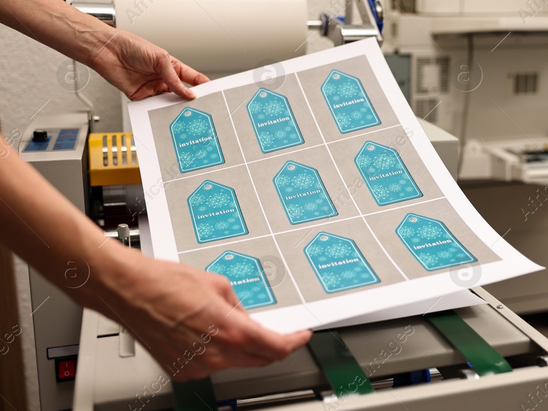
How distant is the white paper roll at x=216, y=16 from the yellow plastic part at x=112, y=159? 1.0 feet
